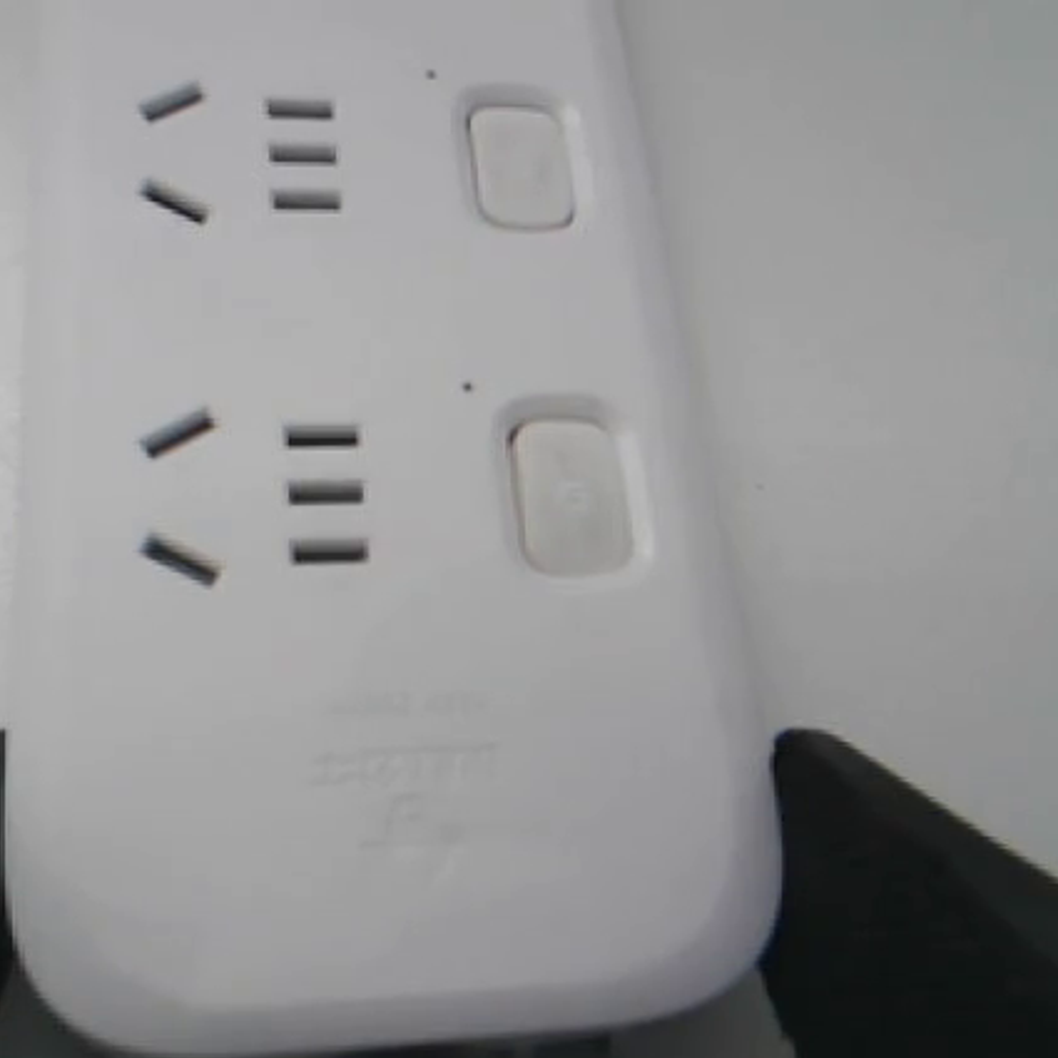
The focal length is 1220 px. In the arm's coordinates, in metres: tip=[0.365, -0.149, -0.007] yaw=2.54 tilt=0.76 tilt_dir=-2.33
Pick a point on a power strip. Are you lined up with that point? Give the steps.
Power strip: at (344, 750)
Spot straight below the gripper: (403, 868)
Offset right in the picture ≈ -0.007 m
Offset up in the picture ≈ 0.009 m
Picture right, in the arm's axes = (cos(yaw), sin(yaw)) = (cos(2.54), sin(2.54)) = (-0.824, 0.566)
Picture up, in the arm's axes = (-sin(yaw), cos(yaw)) = (-0.566, -0.824)
Move = offset right × picture right + offset up × picture up = -0.007 × (-0.824, 0.566) + 0.009 × (-0.566, -0.824) = (0.001, -0.011) m
New position = tip + move = (0.365, -0.149) + (0.001, -0.011) = (0.366, -0.160) m
Length of the move = √(0.001² + (-0.011)²) = 0.011 m
Lined up (within 0.02 m)? 0.011 < 0.02, so yes
